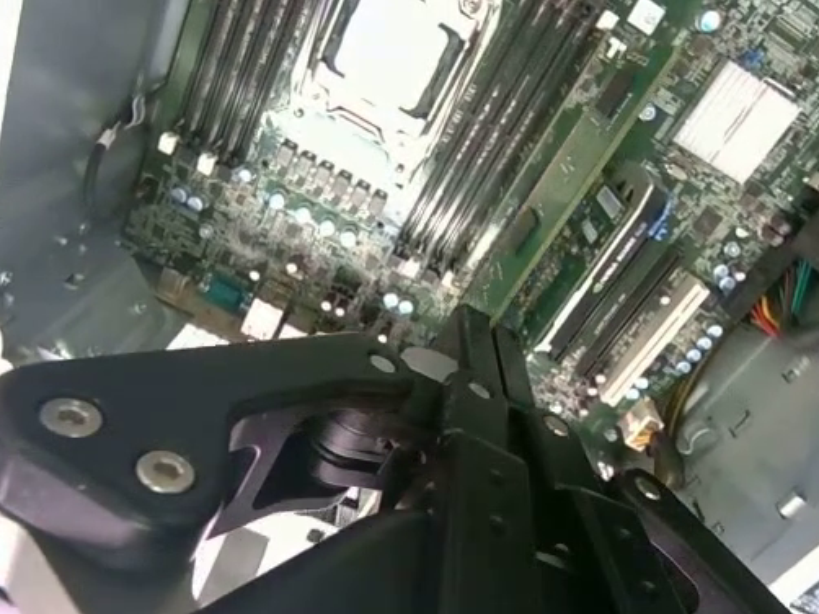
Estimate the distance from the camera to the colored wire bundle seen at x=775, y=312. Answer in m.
The colored wire bundle seen at x=775, y=312 sits about 0.327 meters away.
